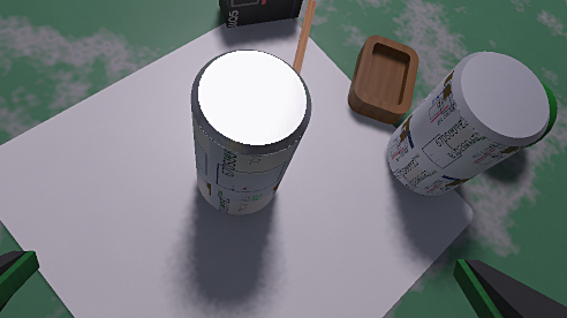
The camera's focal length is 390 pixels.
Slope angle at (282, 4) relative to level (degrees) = 90
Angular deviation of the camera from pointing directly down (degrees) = 26
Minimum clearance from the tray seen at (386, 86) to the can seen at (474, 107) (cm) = 0.6
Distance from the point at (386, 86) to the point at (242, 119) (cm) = 21.4
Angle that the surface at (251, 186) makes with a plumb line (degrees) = 0
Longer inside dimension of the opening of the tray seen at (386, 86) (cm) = 6.2
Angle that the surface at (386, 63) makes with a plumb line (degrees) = 90
